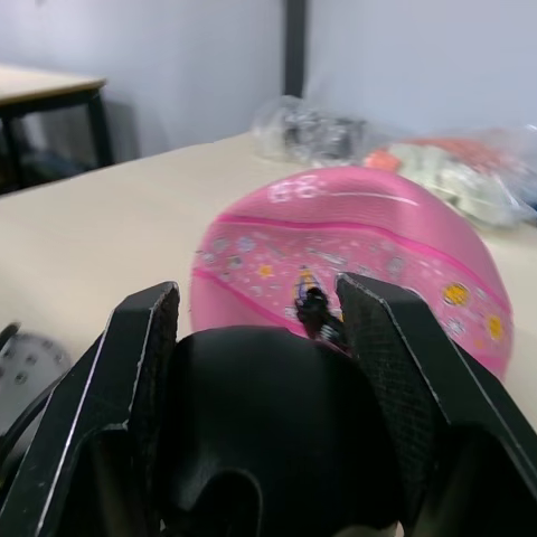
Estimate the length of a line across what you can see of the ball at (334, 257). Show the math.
True span ≈ 15.5 cm
Endpoints: (204, 236), (503, 285)
Apparent span = √((503 − 204)² + (285 − 236)²) = 303 px
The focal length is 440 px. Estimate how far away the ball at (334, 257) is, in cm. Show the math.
Distance from the camera = focal length × true span / apparent span = 440 × 15.5 / 303 = 22.5 cm
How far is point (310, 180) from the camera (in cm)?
24.7
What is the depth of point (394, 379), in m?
0.068
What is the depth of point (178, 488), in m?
0.063
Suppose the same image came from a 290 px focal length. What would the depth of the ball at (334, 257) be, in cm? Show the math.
Distance from the camera = focal length × true span / apparent span = 290 × 15.5 / 303 = 14.8 cm
